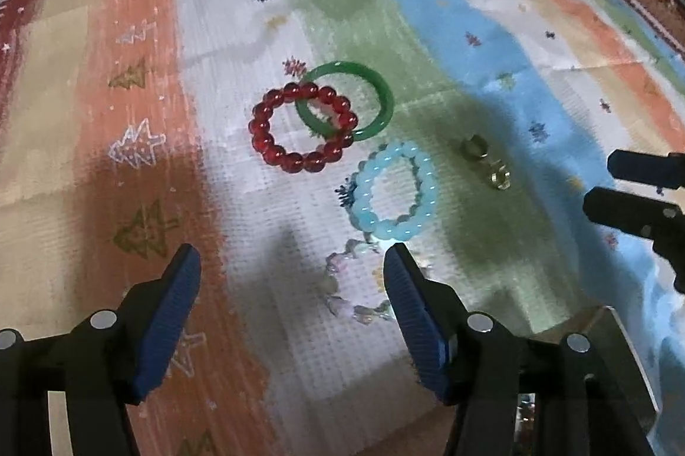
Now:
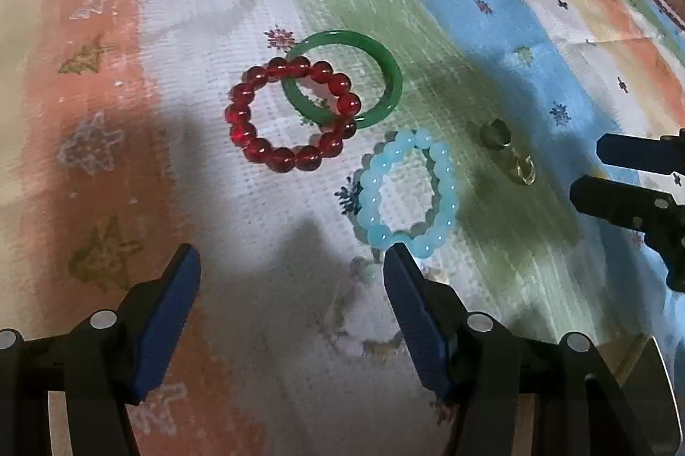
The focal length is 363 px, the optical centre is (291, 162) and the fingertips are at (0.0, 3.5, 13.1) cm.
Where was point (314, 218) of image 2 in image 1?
[318, 209]
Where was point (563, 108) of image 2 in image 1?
[541, 126]
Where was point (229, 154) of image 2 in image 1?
[251, 157]
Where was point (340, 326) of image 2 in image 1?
[335, 292]
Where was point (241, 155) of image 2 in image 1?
[260, 159]
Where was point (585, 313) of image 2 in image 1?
[558, 300]
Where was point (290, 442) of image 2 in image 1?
[290, 389]
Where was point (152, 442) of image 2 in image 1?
[172, 385]
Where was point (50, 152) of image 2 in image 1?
[100, 150]
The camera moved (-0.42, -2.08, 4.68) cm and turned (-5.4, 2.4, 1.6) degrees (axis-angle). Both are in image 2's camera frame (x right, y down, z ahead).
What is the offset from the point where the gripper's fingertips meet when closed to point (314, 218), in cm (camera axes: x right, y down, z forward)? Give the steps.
In image 1: (318, 209)
Lens distortion: small
With the camera's turn undone = (318, 209) rotated by (5.4, -2.4, -1.6) degrees = (303, 174)
Parallax in y = 174 - 218 = -44 px
Pixels from centre = 174 - 162 = 12 px
Depth = (focal length · move down - pixels from centre · move ahead) / parallax = (363 · (-2.08) - 12 · 4.68) / (-44) = (-755.04 - 56.16) / (-44) = -811.2 / (-44) = 18.4 cm
Right of the camera = (x - centre x) · depth / focal length = (314 - 291) · 18.4 / 363 = 1.2 cm
Down from the camera = (y - centre y) · depth / focal length = (218 - 162) · 18.4 / 363 = 2.8 cm
From the fingertips = (right, down, depth) - fingertips = (1.2, 2.8, 18.4) - (0.0, 3.5, 13.1) = (1.2, -0.7, 5.3) cm
If I closed now, would that point be between the fingertips? no
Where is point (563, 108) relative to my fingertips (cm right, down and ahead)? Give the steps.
In image 1: (541, 126)
Lens distortion: too large to triangulate
Estimated depth ≈ 22.8 cm
Right of the camera ≈ 21.8 cm
Down from the camera ≈ -4.3 cm
From the fingertips = (right, down, depth) - fingertips = (21.8, -4.3, 22.8) - (0.0, 3.5, 13.1) = (21.8, -7.8, 9.7) cm
If I closed now, would that point be between the fingertips? no
